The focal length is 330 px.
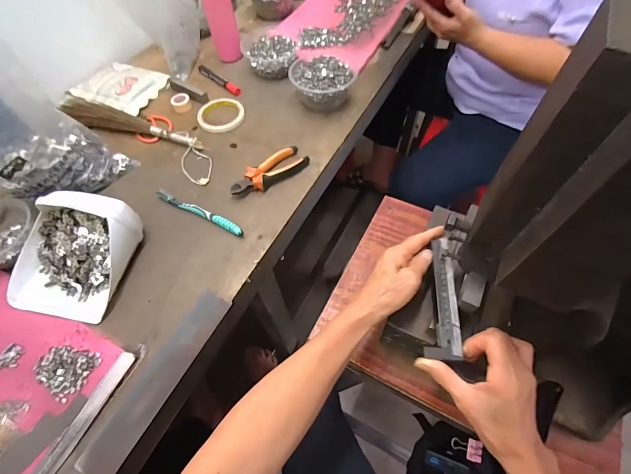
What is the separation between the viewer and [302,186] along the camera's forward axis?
1.945 feet

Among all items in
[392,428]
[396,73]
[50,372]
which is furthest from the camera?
[392,428]

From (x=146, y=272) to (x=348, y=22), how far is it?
759mm

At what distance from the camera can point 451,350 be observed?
0.343m

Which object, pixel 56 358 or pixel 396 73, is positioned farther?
pixel 396 73

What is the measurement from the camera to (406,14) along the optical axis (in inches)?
33.15

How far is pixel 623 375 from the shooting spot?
1.213ft

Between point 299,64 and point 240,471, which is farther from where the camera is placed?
point 299,64

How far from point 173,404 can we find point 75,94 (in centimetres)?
69.0

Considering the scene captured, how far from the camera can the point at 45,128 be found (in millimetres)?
579

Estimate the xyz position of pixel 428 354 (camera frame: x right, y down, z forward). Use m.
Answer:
(0.119, 0.125, 0.343)

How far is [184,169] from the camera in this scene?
0.625 metres

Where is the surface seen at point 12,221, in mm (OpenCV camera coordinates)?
(-548, -28, 599)

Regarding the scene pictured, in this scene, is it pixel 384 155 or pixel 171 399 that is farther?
pixel 384 155

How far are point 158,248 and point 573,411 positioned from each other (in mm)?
618

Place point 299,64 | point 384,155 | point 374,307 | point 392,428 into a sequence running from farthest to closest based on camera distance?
point 384,155
point 392,428
point 299,64
point 374,307

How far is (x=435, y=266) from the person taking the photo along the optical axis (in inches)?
15.55

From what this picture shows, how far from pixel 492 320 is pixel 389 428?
30.65 inches

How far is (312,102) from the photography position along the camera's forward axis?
26.48 inches

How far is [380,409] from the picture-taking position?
3.268 feet

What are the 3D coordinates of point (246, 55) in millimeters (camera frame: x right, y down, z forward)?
(-153, -404, 741)

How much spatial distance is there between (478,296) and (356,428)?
2.130ft

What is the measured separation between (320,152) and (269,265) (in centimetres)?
23.9
